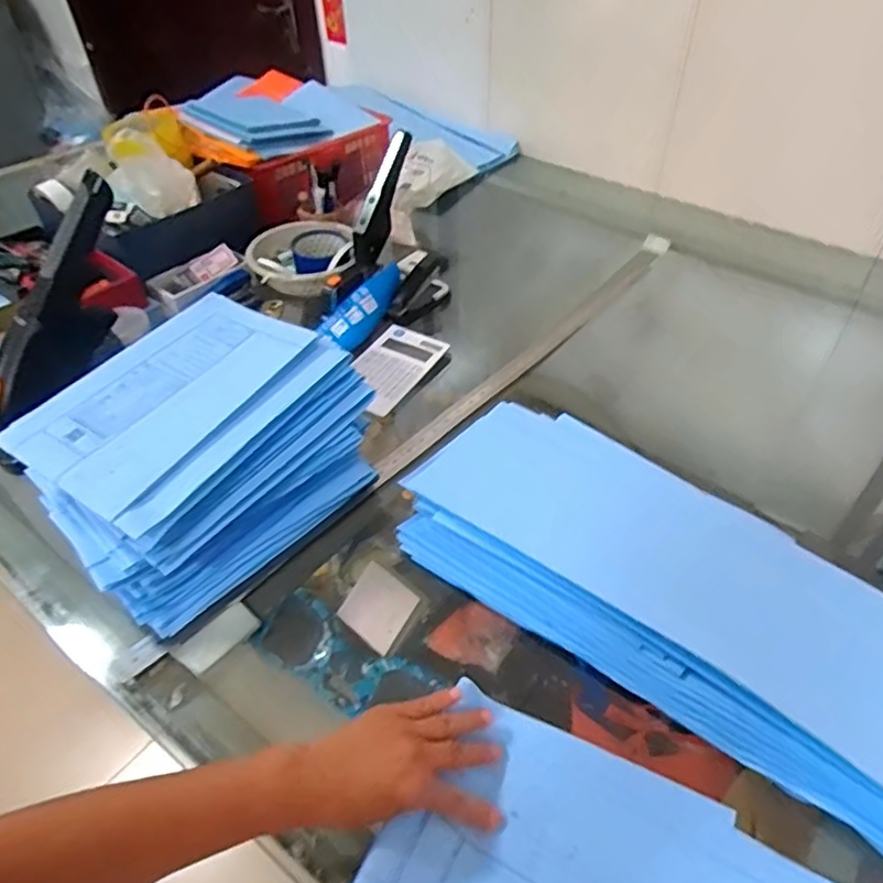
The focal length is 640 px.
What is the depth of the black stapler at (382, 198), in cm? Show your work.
Endpoints: (405, 130), (359, 267)
True span ≈ 23.2 cm
Span in the image = √((405 − 359)² + (267 − 130)²) = 145 px
Depth = focal length × true span / span in the image = 640 × 23.2 / 145 = 102.4 cm
